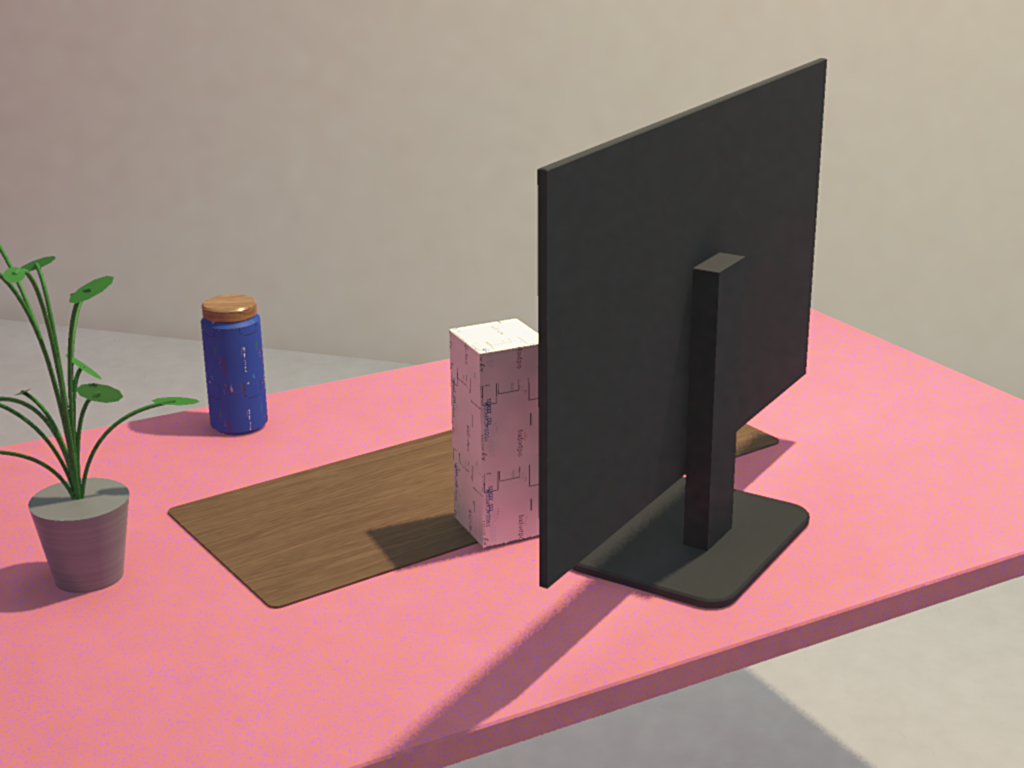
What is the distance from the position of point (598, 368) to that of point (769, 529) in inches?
13.21

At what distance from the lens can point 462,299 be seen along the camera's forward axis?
4031 millimetres

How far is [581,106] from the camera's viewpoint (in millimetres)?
3734

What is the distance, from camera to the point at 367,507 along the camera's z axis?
58.30 inches

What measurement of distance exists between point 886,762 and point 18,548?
155.0 cm

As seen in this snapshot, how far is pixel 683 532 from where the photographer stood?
1.41 metres

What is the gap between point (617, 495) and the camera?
1.24 m

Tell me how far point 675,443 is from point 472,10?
102.98 inches

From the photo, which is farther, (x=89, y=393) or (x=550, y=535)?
(x=89, y=393)

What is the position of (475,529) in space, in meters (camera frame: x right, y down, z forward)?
(-0.035, 0.139, 1.409)

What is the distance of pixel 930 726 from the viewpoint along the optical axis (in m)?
2.51

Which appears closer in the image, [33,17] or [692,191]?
[692,191]

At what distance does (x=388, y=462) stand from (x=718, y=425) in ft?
1.33

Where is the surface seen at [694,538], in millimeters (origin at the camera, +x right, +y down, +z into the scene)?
(170, 144, 1375)

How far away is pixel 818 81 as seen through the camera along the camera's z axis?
4.794 ft

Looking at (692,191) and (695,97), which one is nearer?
(692,191)

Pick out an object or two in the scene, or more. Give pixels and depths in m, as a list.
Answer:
- box [495, 430]: 1.361 m

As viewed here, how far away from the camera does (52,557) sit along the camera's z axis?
1.32 meters
